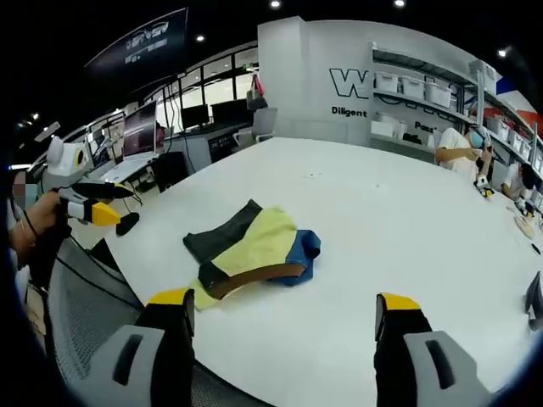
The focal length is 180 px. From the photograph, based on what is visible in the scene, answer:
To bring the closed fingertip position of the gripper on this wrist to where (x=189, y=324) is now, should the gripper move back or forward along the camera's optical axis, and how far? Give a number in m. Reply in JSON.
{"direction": "back", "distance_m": 0.055}

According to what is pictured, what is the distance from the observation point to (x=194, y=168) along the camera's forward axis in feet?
7.437

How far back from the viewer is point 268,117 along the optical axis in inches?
84.13

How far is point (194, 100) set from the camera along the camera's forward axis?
3495mm

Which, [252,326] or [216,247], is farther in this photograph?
[216,247]

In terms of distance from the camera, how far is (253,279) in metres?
0.237

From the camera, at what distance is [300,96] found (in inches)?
87.10

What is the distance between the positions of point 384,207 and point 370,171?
0.264 m

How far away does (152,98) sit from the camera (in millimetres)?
3775

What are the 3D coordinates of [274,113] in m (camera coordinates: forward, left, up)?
(2.071, 0.101, 1.292)

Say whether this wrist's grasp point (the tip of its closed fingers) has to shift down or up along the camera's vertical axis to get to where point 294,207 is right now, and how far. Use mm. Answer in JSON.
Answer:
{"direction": "up", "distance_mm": 68}

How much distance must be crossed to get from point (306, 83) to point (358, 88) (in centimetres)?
76.7

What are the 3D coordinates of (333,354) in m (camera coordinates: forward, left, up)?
(0.164, -0.064, -0.177)

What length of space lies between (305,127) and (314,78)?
168.1 centimetres

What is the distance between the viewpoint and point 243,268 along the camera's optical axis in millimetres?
234

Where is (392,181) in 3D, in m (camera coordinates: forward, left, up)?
(0.555, -0.400, 0.111)

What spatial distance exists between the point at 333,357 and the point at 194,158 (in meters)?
2.553

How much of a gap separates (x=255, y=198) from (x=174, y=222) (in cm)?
23.4

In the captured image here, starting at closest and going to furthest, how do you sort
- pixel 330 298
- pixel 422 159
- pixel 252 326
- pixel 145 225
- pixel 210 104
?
pixel 252 326 < pixel 330 298 < pixel 145 225 < pixel 422 159 < pixel 210 104

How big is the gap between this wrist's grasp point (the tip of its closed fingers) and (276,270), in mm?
124

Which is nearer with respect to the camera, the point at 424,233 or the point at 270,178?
the point at 424,233

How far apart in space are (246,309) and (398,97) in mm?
2295

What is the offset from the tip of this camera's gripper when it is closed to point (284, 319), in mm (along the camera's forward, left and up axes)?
(85, 8, -91)

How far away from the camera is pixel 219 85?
3.099m

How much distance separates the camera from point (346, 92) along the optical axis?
2060 millimetres

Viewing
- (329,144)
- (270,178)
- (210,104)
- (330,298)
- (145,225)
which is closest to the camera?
(330,298)

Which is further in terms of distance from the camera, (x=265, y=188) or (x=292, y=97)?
(x=292, y=97)
